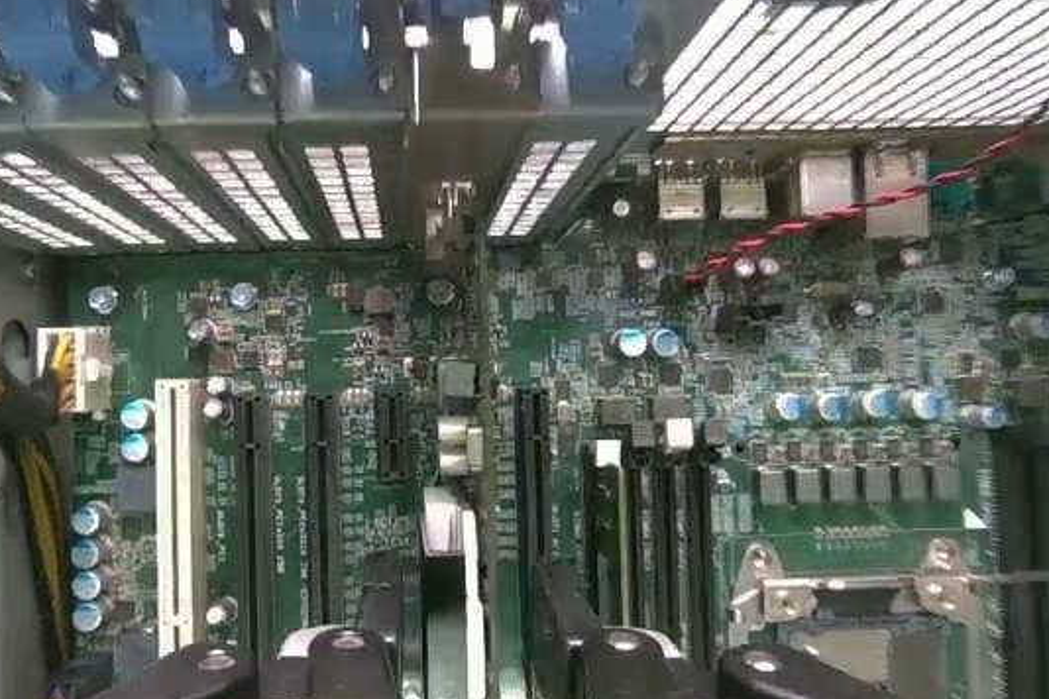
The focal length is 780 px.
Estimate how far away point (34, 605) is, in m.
0.217
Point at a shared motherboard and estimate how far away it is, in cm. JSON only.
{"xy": [769, 432], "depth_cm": 23.0}
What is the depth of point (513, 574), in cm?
22.5
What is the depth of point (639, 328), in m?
0.232
